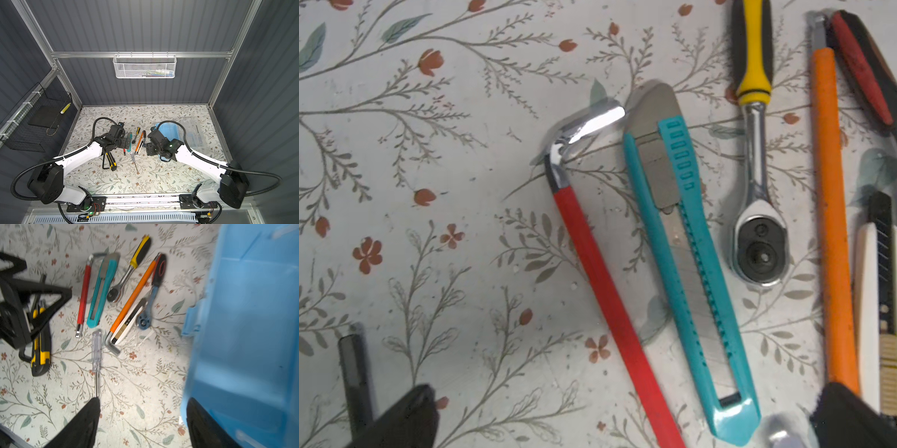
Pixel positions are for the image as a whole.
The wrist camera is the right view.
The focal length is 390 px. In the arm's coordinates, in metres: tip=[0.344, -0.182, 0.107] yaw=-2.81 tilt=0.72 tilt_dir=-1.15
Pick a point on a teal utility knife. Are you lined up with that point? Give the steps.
Teal utility knife: pixel (687, 269)
Where the gripper would land, going straight down: (636, 354)
Gap right in the picture: about 0.025 m
Gap up in the picture: about 0.037 m
Picture right, in the arm's axes = (cos(yaw), sin(yaw)) = (cos(-2.81), sin(-2.81)) = (-0.946, -0.326)
Picture up, in the arm's axes = (-sin(yaw), cos(yaw)) = (0.326, -0.946)
Move = gap right * picture right + gap up * picture up = 0.025 * (-0.946, -0.326) + 0.037 * (0.326, -0.946) = (-0.012, -0.043) m
New position = tip + move = (0.344, -0.182) + (-0.012, -0.043) = (0.332, -0.225) m
Distance to move = sqrt((-0.012)^2 + (-0.043)^2) = 0.045 m
Lined up (within 0.02 m)? 0.045 >= 0.02, so no
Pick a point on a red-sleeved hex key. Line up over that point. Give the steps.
Red-sleeved hex key: pixel (604, 282)
Where the gripper would land, going straight down: (636, 354)
Gap right in the picture: about -0.015 m
Gap up in the picture: about 0.031 m
Picture right, in the arm's axes = (cos(yaw), sin(yaw)) = (cos(-2.81), sin(-2.81)) = (-0.946, -0.326)
Picture up, in the arm's axes = (-sin(yaw), cos(yaw)) = (0.326, -0.946)
Move = gap right * picture right + gap up * picture up = -0.015 * (-0.946, -0.326) + 0.031 * (0.326, -0.946) = (0.024, -0.024) m
New position = tip + move = (0.344, -0.182) + (0.024, -0.024) = (0.368, -0.206) m
Distance to move = sqrt(0.024^2 + (-0.024)^2) = 0.034 m
Lined up before moving (within 0.02 m)? 0.034 >= 0.02, so no
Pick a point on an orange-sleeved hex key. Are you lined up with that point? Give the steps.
Orange-sleeved hex key: pixel (831, 210)
Where the gripper would land, going straight down: (636, 354)
Gap right in the picture: about 0.094 m
Gap up in the picture: about 0.061 m
Picture right, in the arm's axes = (cos(yaw), sin(yaw)) = (cos(-2.81), sin(-2.81)) = (-0.946, -0.326)
Picture up, in the arm's axes = (-sin(yaw), cos(yaw)) = (0.326, -0.946)
Move = gap right * picture right + gap up * picture up = 0.094 * (-0.946, -0.326) + 0.061 * (0.326, -0.946) = (-0.069, -0.088) m
New position = tip + move = (0.344, -0.182) + (-0.069, -0.088) = (0.275, -0.270) m
Distance to move = sqrt((-0.069)^2 + (-0.088)^2) = 0.112 m
Lined up (within 0.02 m)? 0.112 >= 0.02, so no
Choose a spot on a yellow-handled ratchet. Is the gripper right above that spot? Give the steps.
Yellow-handled ratchet: pixel (754, 138)
Where the gripper would land, going straight down: (636, 354)
Gap right in the picture: about 0.059 m
Gap up in the picture: about 0.095 m
Picture right, in the arm's axes = (cos(yaw), sin(yaw)) = (cos(-2.81), sin(-2.81)) = (-0.946, -0.326)
Picture up, in the arm's axes = (-sin(yaw), cos(yaw)) = (0.326, -0.946)
Move = gap right * picture right + gap up * picture up = 0.059 * (-0.946, -0.326) + 0.095 * (0.326, -0.946) = (-0.025, -0.109) m
New position = tip + move = (0.344, -0.182) + (-0.025, -0.109) = (0.319, -0.291) m
Distance to move = sqrt((-0.025)^2 + (-0.109)^2) = 0.112 m
Lined up (within 0.02 m)? 0.112 >= 0.02, so no
